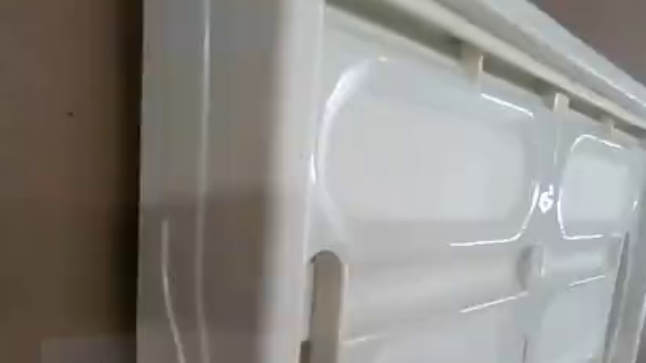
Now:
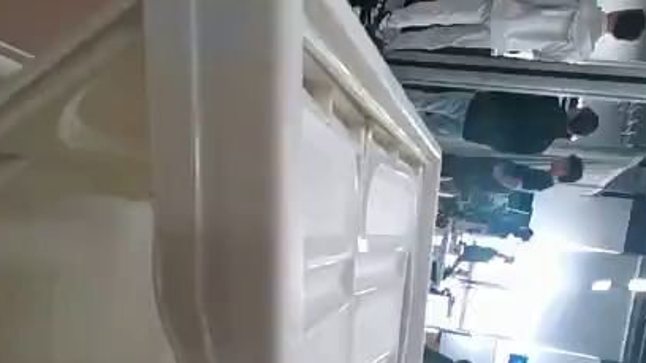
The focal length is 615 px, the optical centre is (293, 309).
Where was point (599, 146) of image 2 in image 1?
out of view
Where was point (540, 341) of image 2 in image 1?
out of view
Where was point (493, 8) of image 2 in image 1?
out of view
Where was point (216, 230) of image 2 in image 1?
moved
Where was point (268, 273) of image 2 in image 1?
moved
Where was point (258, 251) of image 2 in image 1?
moved
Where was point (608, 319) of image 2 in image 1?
out of view
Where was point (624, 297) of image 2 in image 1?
out of view
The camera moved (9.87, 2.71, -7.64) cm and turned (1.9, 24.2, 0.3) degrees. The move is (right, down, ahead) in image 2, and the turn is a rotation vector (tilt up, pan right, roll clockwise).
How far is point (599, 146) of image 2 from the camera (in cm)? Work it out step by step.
Match in image 1: out of view, so can't triangulate
Estimated depth ≈ 587.4 cm
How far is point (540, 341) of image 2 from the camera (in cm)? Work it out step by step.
Match in image 1: out of view, so can't triangulate
Estimated depth ≈ 649.0 cm
